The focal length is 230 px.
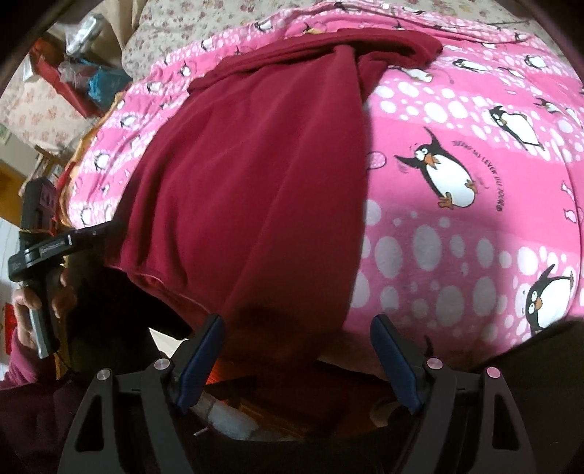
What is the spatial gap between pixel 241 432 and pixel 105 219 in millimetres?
426

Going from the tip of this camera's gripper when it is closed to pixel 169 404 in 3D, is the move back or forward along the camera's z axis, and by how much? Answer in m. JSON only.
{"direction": "back", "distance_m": 0.079}

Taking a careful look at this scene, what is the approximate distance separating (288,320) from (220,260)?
0.069 meters

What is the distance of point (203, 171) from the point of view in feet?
0.566

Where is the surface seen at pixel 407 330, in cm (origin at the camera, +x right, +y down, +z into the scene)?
(7.0, 4.4, 12.1)

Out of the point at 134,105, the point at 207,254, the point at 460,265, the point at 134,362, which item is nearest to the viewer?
the point at 460,265

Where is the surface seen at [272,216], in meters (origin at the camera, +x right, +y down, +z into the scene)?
(-0.013, -0.026, 0.134)

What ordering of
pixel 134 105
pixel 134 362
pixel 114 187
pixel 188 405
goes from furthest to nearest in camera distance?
pixel 134 105 → pixel 114 187 → pixel 134 362 → pixel 188 405

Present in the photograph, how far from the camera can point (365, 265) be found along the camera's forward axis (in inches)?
5.02

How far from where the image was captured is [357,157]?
12.5 cm

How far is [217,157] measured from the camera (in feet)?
0.558

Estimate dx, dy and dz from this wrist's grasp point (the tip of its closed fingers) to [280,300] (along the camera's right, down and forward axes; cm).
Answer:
(-0.9, -1.0, 0.7)

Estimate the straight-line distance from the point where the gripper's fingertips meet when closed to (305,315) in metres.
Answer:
0.010

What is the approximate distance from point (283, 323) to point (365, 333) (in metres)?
0.054

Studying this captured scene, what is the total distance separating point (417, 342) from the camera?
0.393 feet

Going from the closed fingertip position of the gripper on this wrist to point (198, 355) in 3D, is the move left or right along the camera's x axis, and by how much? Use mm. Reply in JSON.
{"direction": "left", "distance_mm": 38}

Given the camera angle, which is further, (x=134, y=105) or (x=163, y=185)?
(x=134, y=105)

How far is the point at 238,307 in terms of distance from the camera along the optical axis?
0.143 meters

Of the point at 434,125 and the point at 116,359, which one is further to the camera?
the point at 116,359

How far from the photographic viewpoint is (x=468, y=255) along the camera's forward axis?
100 millimetres

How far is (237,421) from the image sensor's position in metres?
0.241

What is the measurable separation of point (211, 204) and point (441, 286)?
0.545 feet

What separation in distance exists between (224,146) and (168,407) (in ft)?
0.625

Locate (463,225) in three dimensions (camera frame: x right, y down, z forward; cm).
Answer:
(9.8, -1.9, 10.2)

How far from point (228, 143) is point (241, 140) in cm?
1.7

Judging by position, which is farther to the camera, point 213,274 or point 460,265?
point 213,274

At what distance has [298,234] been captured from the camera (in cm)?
13.1
